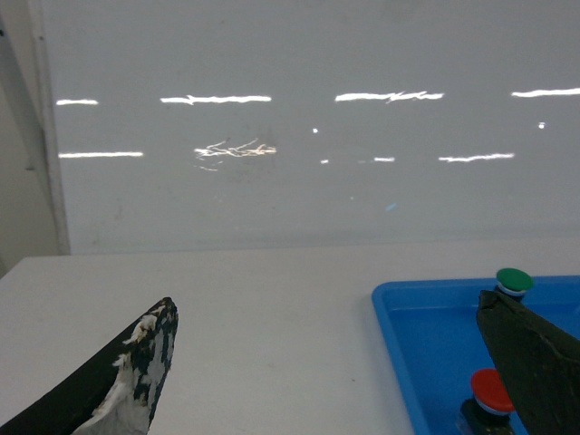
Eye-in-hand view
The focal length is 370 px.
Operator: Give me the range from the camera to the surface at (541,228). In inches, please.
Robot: Depth: 26.3 in.
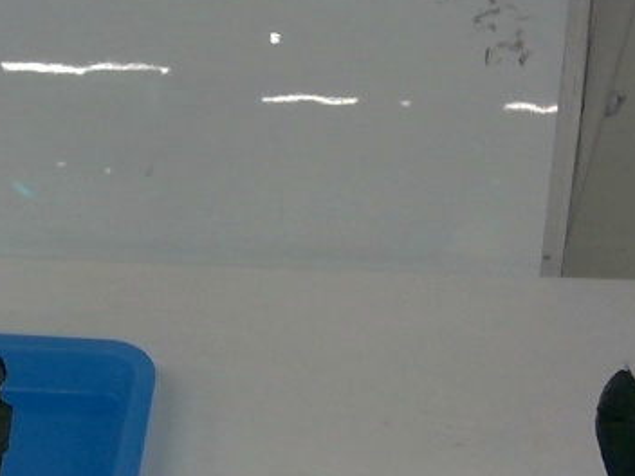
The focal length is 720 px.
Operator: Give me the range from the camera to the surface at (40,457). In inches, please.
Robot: Depth: 16.2 in.
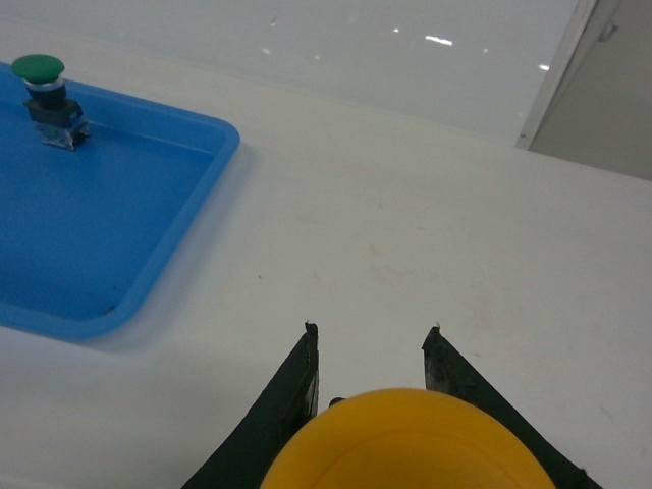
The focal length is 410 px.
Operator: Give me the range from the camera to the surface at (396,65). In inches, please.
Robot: Depth: 21.0 in.
